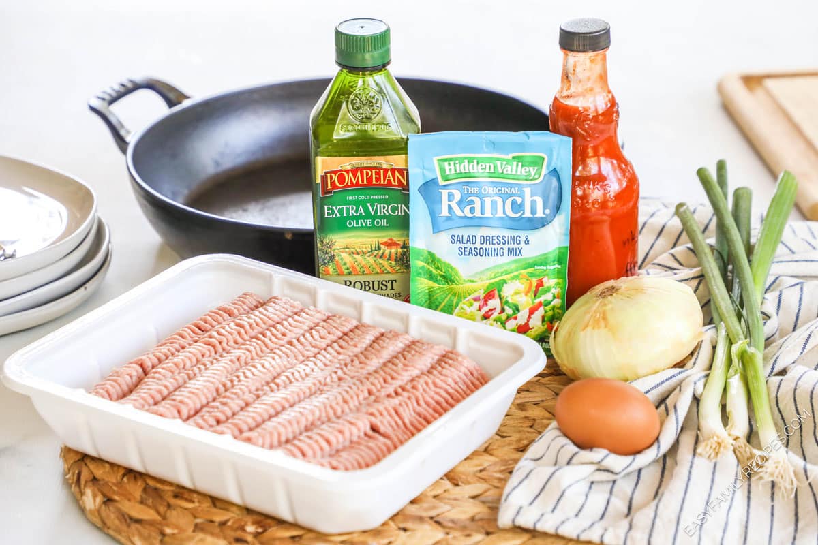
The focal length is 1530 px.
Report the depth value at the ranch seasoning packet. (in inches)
37.4

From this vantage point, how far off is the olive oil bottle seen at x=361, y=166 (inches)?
37.6

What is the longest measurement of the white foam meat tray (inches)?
11.1

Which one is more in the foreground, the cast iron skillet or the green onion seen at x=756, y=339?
green onion

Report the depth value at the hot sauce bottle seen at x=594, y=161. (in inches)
37.6

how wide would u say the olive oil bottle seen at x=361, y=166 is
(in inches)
2.3

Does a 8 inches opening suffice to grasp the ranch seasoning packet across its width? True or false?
True.

